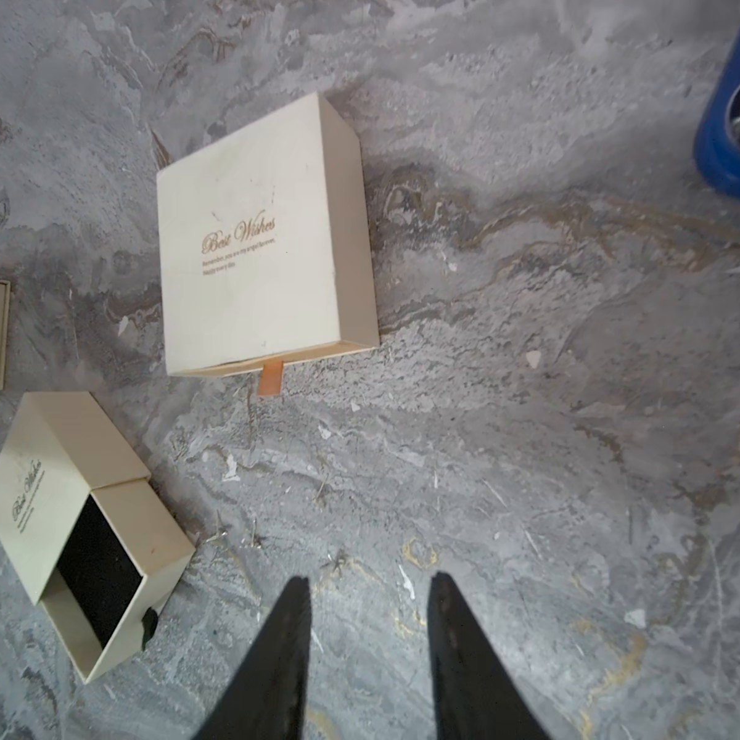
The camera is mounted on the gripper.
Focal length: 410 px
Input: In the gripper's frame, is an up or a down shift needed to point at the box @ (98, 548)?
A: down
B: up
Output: A: down
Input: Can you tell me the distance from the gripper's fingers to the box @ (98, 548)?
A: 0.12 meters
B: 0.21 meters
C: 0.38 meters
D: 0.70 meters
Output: B: 0.21 meters
